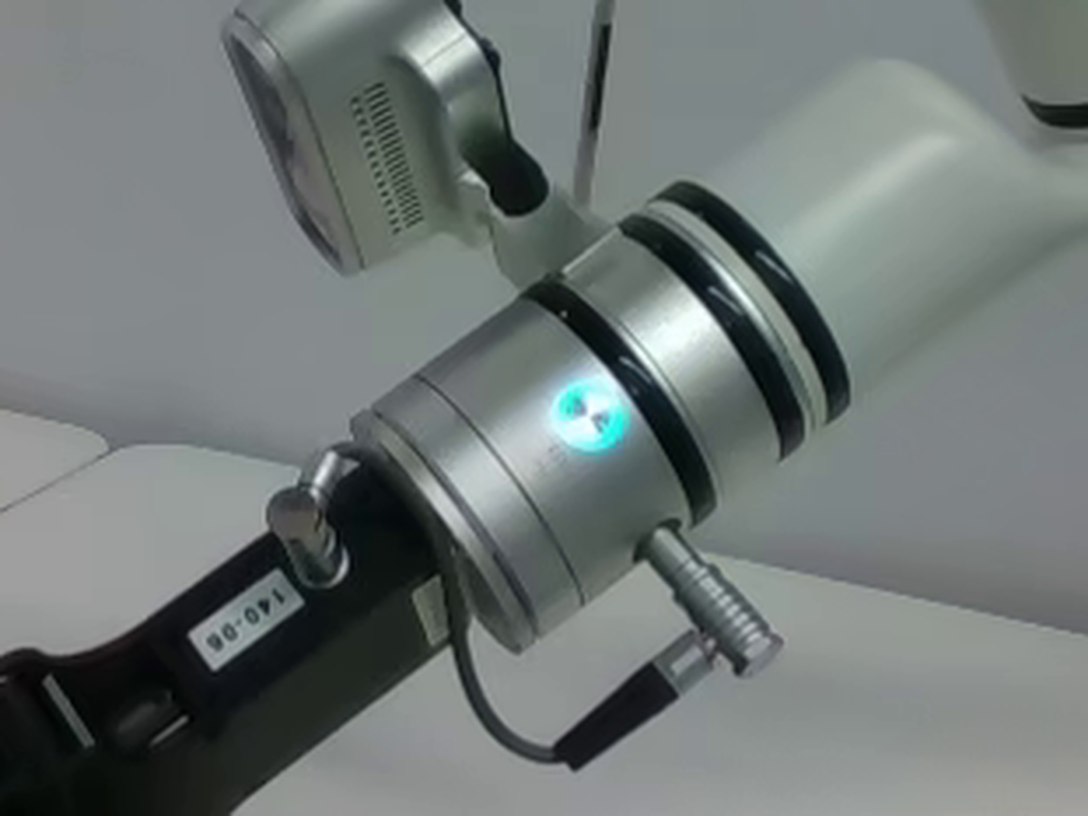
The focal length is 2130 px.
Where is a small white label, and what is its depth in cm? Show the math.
Position in the image: (225, 628)
Edge pixels: (201, 653), (290, 585)
Span in the image = sqrt((290 - 201)^2 + (653 - 585)^2) = 112 px
Real span ≈ 2.3 cm
Depth = focal length * real span / span in the image = 2130 * 2.3 / 112 = 43.7 cm
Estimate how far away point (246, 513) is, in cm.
82.1
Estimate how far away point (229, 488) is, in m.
0.848
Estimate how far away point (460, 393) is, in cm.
45.7
